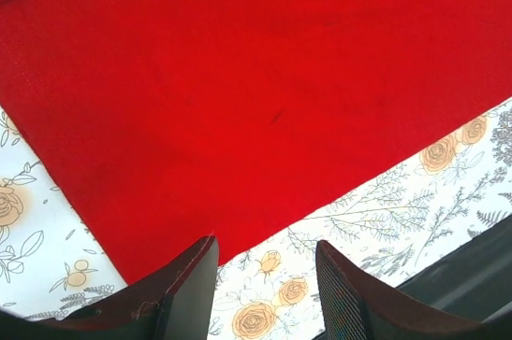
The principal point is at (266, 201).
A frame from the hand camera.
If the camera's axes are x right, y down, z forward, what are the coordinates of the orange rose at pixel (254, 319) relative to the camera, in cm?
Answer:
-1.1, 10.0, 30.9
